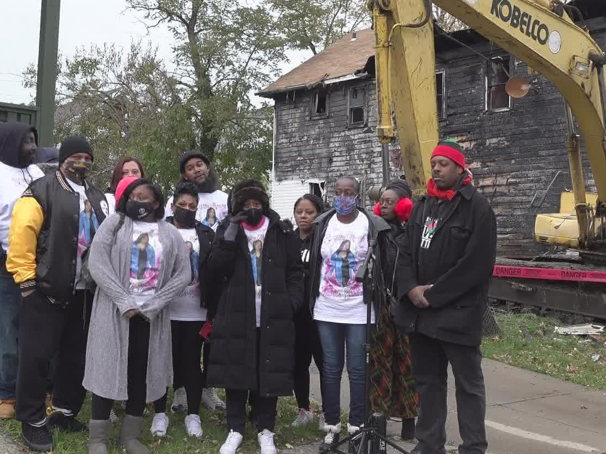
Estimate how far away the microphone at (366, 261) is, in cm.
486.7
